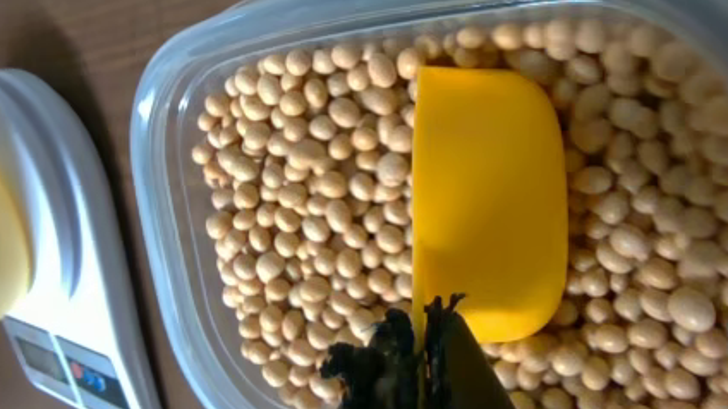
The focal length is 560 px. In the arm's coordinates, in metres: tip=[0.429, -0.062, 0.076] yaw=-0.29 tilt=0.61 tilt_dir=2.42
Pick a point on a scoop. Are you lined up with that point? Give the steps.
Scoop: at (488, 174)
Spot straight below the gripper: (463, 317)
Error right in the image ≈ 0.003 m
Error up in the image ≈ 0.029 m
Image right, in the arm's axes = (cos(yaw), sin(yaw)) = (cos(-0.29), sin(-0.29)) = (0.958, -0.286)
Image up, in the arm's axes = (-sin(yaw), cos(yaw)) = (0.286, 0.958)
Move = error right × image right + error up × image up = 0.003 × (0.958, -0.286) + 0.029 × (0.286, 0.958) = (0.011, 0.027) m
Target = tip + move = (0.429, -0.062) + (0.011, 0.027) = (0.440, -0.035) m
Length of the move = √(0.011² + 0.027²) = 0.029 m
Lined up (within 0.02 m)? 0.029 ≥ 0.02, so no
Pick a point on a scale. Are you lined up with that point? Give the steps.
Scale: at (72, 322)
Spot straight below the gripper: (463, 317)
Error right in the image ≈ -0.276 m
Error up in the image ≈ -0.101 m
Image right, in the arm's axes = (cos(yaw), sin(yaw)) = (cos(-0.29), sin(-0.29)) = (0.958, -0.286)
Image up, in the arm's axes = (-sin(yaw), cos(yaw)) = (0.286, 0.958)
Move = error right × image right + error up × image up = -0.276 × (0.958, -0.286) + (-0.101) × (0.286, 0.958) = (-0.293, -0.018) m
Target = tip + move = (0.429, -0.062) + (-0.293, -0.018) = (0.136, -0.080) m
Length of the move = √((-0.293)² + (-0.018)²) = 0.294 m
Lined up (within 0.02 m)? 0.294 ≥ 0.02, so no
